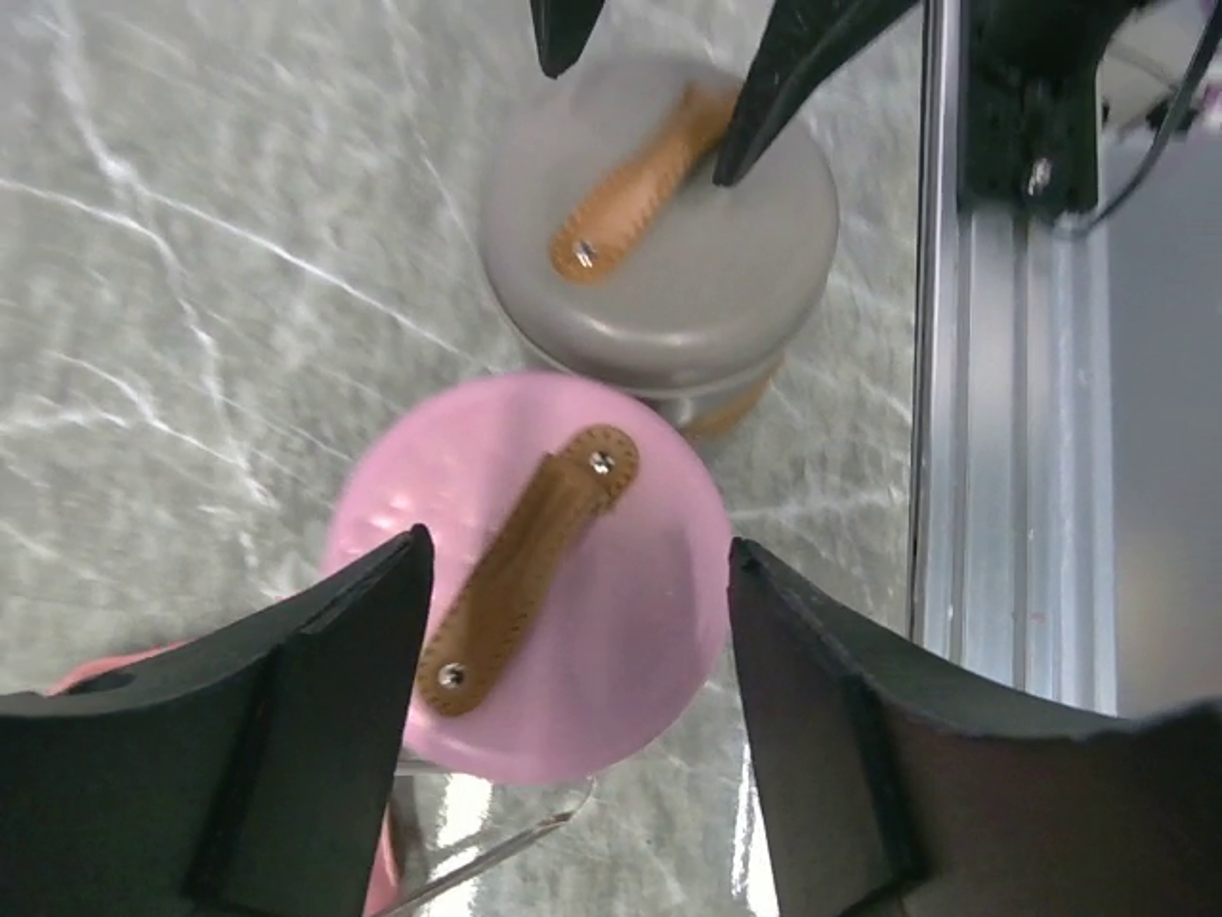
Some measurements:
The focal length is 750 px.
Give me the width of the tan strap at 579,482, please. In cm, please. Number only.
1.7
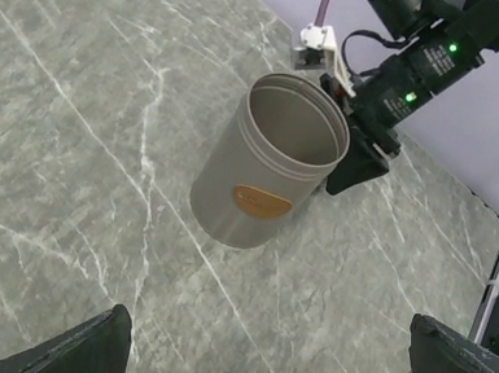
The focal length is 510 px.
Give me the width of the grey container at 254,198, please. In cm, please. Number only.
9.7
